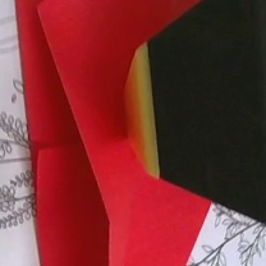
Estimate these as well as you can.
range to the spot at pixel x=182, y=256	0.18 metres.
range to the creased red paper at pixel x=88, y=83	0.16 metres.
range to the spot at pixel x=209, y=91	0.12 metres.
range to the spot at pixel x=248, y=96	0.11 metres.
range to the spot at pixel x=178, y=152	0.13 metres.
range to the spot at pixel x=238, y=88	0.11 metres.
